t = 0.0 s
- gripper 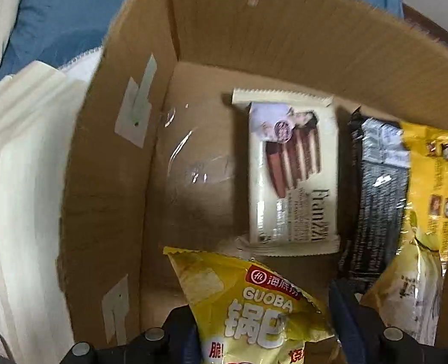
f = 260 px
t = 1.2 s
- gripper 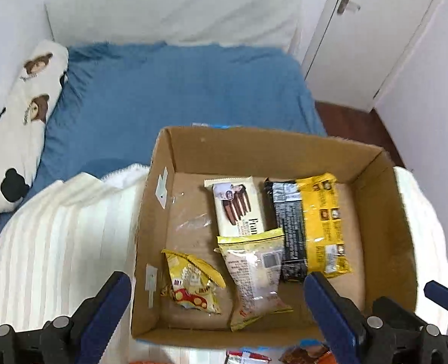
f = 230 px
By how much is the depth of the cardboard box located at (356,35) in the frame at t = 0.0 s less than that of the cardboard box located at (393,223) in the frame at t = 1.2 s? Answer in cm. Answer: 15.1 cm.
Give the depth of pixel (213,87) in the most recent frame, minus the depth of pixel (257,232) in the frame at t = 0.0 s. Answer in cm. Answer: 82.8 cm.
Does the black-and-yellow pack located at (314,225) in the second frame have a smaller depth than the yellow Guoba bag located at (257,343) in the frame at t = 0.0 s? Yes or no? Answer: No.
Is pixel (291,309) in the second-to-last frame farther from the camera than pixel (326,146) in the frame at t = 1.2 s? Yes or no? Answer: No.
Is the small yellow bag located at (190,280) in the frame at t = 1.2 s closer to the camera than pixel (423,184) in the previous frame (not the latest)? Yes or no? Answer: No.
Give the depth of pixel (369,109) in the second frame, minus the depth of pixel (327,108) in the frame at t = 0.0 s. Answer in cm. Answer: 170.5 cm.
